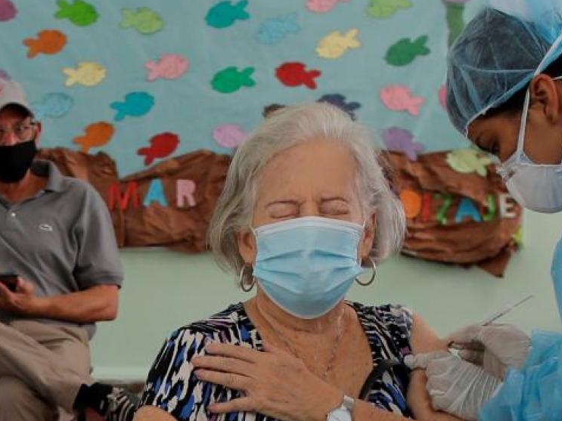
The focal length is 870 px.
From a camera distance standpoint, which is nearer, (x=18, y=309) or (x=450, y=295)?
(x=18, y=309)

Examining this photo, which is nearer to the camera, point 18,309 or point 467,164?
point 18,309

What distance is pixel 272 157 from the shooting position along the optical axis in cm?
146

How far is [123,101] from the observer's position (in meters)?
3.91

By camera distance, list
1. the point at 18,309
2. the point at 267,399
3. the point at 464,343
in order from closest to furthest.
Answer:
the point at 267,399, the point at 464,343, the point at 18,309

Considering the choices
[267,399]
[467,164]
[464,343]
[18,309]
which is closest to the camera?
[267,399]

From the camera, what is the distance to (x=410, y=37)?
12.4ft

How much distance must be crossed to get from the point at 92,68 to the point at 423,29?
1.48m

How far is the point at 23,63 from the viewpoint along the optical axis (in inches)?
155

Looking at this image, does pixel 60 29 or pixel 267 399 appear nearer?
pixel 267 399

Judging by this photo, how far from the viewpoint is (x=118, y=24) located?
390 centimetres

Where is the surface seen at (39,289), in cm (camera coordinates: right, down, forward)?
(-81, 26, 293)

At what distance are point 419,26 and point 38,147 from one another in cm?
177

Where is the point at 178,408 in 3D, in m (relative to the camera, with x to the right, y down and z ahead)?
(-0.16, 0.30, 1.34)

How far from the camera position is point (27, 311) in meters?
2.78

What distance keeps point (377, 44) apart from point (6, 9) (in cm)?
167

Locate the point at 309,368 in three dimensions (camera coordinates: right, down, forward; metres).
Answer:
(0.05, 0.27, 1.46)

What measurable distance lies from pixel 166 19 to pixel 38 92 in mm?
664

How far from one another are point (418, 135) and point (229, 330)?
98.5 inches

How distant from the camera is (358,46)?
3.81 meters

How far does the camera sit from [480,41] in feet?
4.89

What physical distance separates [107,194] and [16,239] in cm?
100

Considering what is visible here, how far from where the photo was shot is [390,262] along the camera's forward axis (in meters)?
3.91
